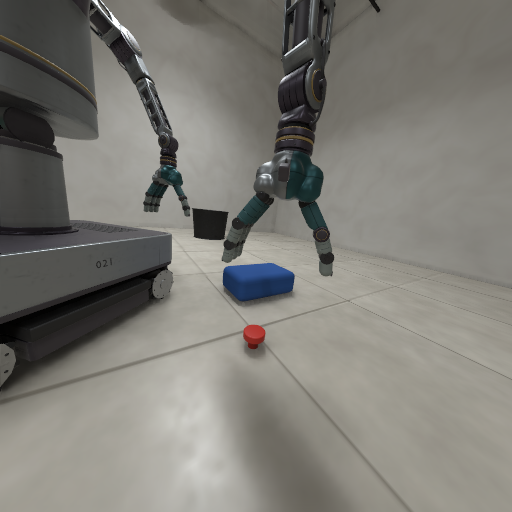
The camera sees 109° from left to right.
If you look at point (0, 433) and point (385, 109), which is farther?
point (385, 109)

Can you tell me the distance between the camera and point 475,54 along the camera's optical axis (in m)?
1.693

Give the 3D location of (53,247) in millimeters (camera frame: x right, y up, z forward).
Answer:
(-451, 19, 399)

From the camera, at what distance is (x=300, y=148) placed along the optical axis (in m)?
0.357

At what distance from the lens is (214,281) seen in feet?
3.350

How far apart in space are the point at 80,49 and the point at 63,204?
408 millimetres

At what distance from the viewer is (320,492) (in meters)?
0.271

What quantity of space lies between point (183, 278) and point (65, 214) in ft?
1.823

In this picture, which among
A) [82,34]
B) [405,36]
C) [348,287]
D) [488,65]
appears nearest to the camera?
[82,34]

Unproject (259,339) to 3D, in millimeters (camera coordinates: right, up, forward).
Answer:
(10, -242, 519)

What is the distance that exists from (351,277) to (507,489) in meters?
1.155

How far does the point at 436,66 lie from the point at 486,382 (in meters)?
3.044

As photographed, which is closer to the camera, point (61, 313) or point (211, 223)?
point (61, 313)

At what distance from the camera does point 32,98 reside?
39.3cm

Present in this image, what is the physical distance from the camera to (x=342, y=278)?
1335 millimetres

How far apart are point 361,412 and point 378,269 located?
166.8cm

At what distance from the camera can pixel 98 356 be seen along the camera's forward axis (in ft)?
1.513

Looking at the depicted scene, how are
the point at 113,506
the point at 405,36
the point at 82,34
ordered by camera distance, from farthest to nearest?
the point at 405,36
the point at 82,34
the point at 113,506

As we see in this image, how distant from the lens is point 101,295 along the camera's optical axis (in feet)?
1.740

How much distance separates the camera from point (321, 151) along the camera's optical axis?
10.352 feet

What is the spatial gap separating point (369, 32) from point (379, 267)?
3242 mm

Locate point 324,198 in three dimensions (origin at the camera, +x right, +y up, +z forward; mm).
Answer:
(1198, 1005, 3136)
